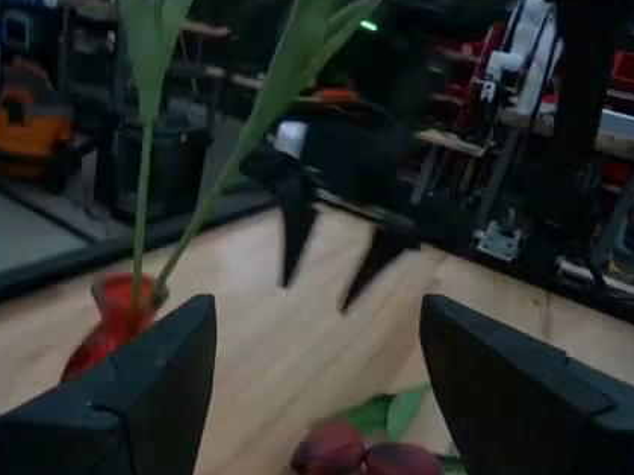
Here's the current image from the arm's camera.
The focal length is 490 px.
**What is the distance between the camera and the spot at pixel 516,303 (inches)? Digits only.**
25.1

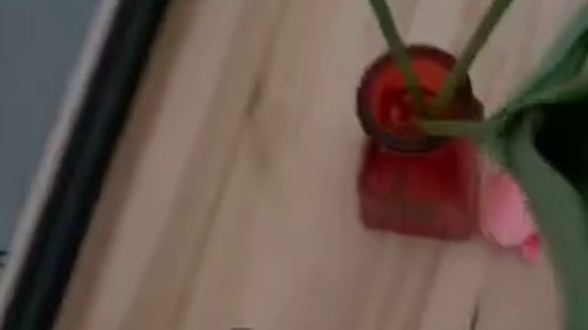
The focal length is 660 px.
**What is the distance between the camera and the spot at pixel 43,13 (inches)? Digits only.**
59.3

